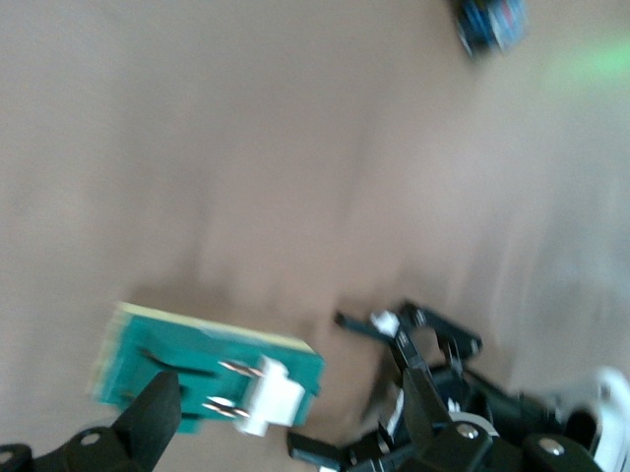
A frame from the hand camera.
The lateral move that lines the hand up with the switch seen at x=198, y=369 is 0.045 metres to the left.
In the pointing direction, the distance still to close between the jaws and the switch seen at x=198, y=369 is 0.014 metres.
